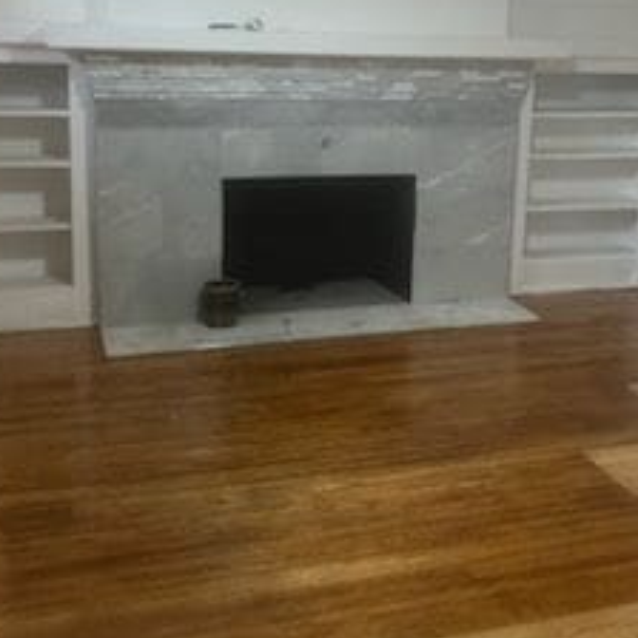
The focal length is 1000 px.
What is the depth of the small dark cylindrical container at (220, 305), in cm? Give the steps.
Edge pixels: (220, 277), (220, 328)
Actual span: about 23.3 cm
Span in pixels = 328 - 277 = 51 px
Distance = focal length * actual span / span in pixels = 1000 * 23.3 / 51 = 456.9 cm
